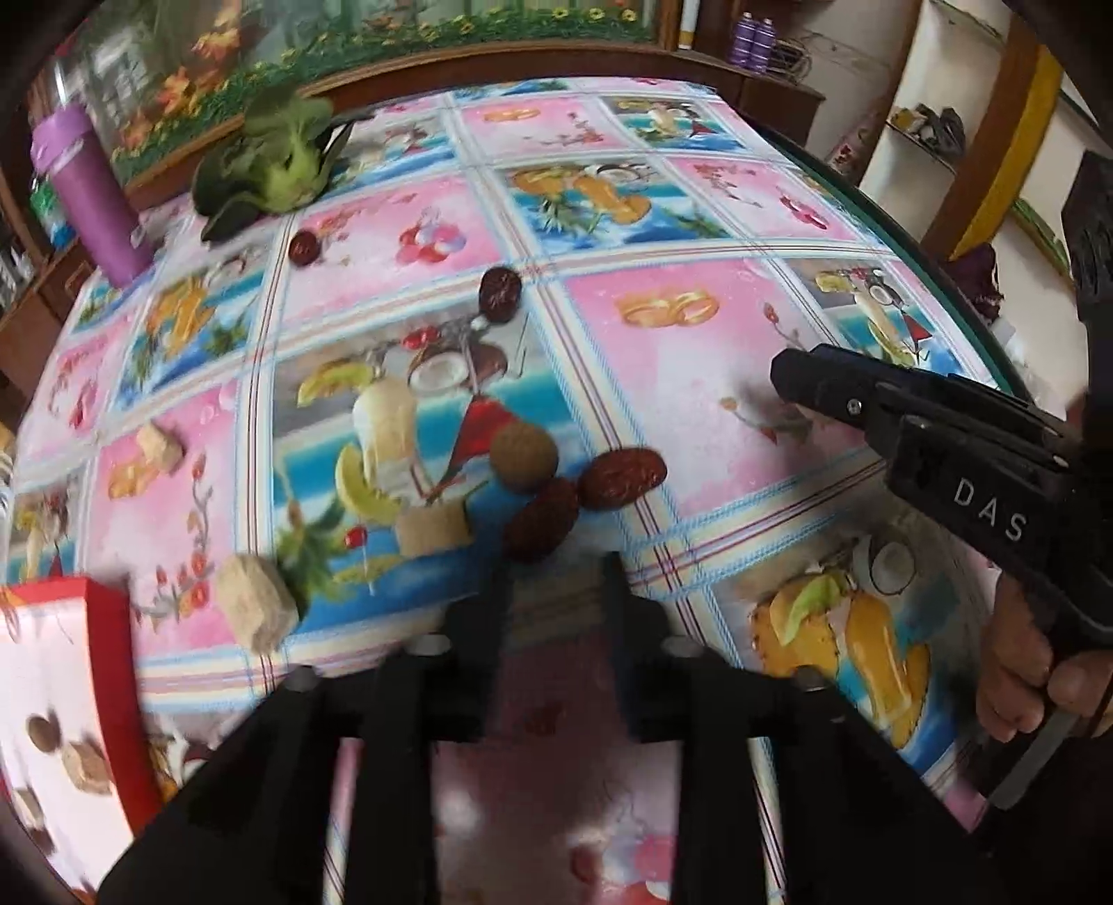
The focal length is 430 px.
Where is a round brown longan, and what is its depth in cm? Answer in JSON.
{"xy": [524, 450], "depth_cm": 13.5}
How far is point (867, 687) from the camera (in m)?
0.110
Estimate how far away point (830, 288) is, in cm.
21.1
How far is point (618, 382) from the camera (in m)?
0.168
